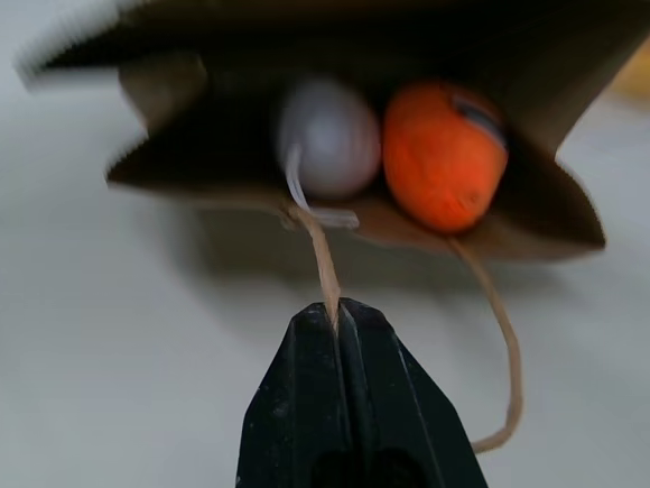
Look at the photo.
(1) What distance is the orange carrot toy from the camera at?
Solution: About 17.3 cm
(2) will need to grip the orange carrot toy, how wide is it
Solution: About 5.2 cm
